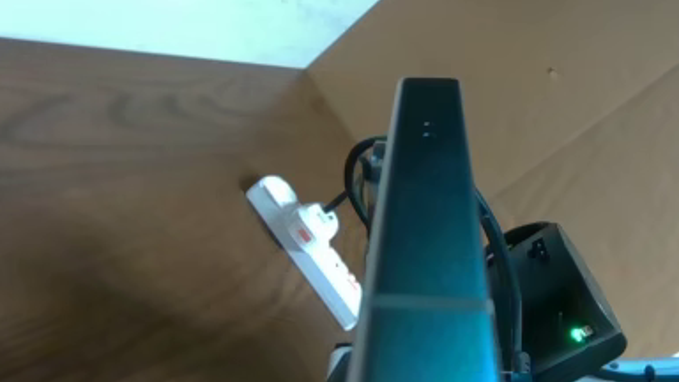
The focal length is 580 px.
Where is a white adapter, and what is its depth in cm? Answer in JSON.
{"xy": [305, 227], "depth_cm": 65.5}
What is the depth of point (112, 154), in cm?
54.1
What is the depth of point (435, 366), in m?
0.061
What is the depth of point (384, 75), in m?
1.055
